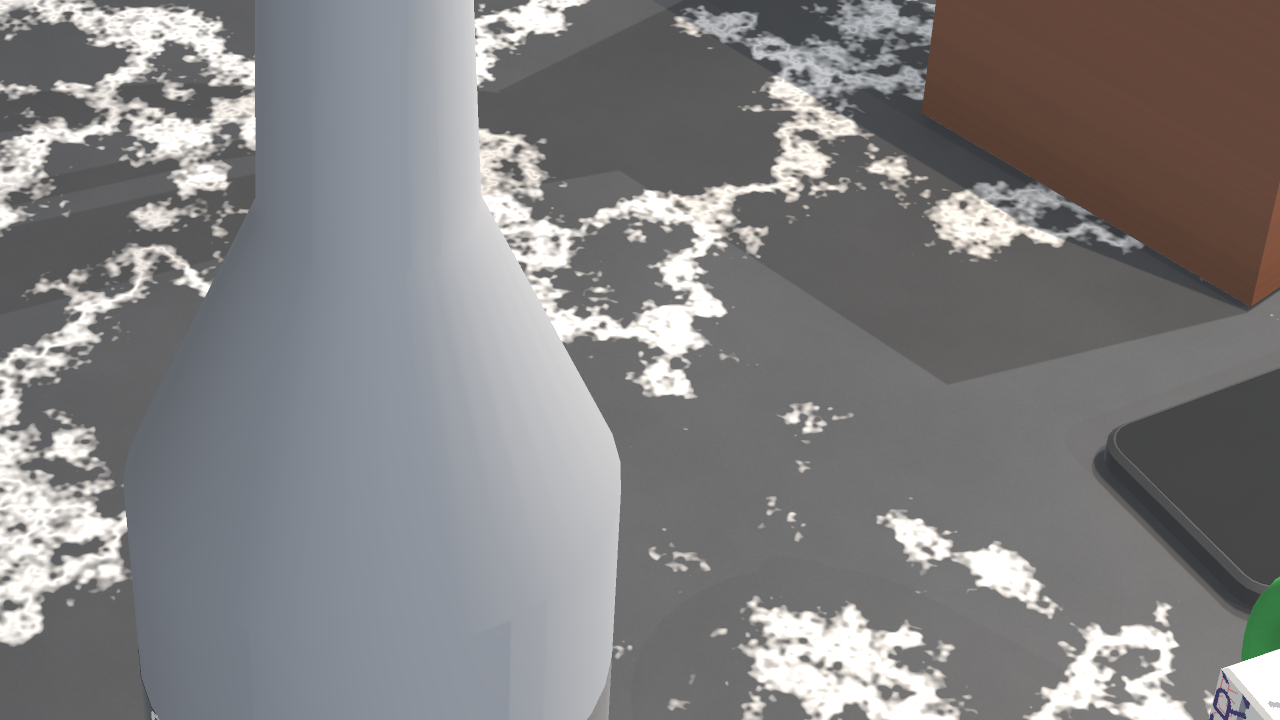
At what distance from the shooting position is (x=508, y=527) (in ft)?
1.36

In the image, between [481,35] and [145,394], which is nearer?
[145,394]

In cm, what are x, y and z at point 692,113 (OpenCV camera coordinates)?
(1.5, -7.2, 84.5)

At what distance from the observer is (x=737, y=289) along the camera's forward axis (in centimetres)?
78.2

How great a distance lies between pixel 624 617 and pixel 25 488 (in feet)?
0.50

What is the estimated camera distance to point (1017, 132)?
0.82m

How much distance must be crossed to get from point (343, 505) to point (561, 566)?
0.119ft

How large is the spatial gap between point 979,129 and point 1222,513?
168 mm

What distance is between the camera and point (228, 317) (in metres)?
0.41

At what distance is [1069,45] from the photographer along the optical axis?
0.79 m

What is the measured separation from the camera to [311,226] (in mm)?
394

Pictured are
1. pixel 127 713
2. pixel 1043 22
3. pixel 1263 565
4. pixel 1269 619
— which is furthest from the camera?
pixel 1043 22

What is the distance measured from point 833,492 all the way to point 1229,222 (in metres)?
0.14

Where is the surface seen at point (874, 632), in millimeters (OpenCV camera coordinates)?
(56, 65, 683)

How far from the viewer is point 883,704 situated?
0.67 metres

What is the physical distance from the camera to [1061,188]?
0.82m

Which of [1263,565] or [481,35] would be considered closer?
[1263,565]

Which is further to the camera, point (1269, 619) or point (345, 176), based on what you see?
point (1269, 619)

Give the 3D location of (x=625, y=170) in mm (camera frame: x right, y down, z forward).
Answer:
(-4, -54, 821)

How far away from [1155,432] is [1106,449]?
1.3 centimetres

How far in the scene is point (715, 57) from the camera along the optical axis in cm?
86.8

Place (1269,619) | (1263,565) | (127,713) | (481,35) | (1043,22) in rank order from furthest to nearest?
(481,35), (1043,22), (1263,565), (127,713), (1269,619)

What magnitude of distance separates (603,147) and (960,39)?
10.7 centimetres
